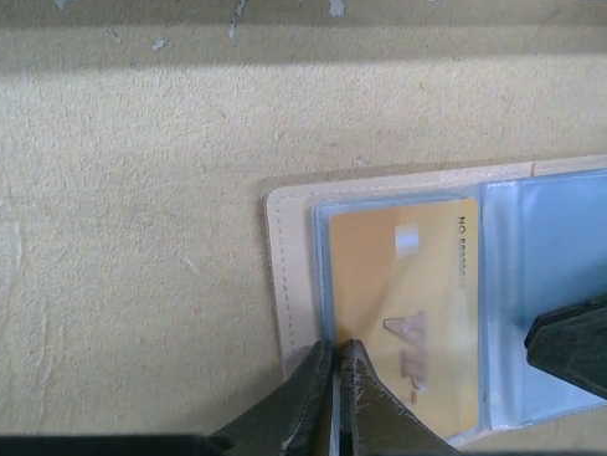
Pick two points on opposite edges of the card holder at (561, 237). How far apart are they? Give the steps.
Actual size ≈ 9.5 cm
Edges: (473, 185), (503, 429)
Size in the image = √((503 - 473)² + (429 - 185)²) = 246 px
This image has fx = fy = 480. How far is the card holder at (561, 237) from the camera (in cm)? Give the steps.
Distance from the camera = focal length · actual size / size in the image = 480 · 9.5 / 246 = 18.5 cm
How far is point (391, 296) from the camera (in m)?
0.158
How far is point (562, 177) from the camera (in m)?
0.179
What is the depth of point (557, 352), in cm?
14.7
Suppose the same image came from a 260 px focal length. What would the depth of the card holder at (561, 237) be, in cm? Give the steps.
Distance from the camera = focal length · actual size / size in the image = 260 · 9.5 / 246 = 10.0 cm
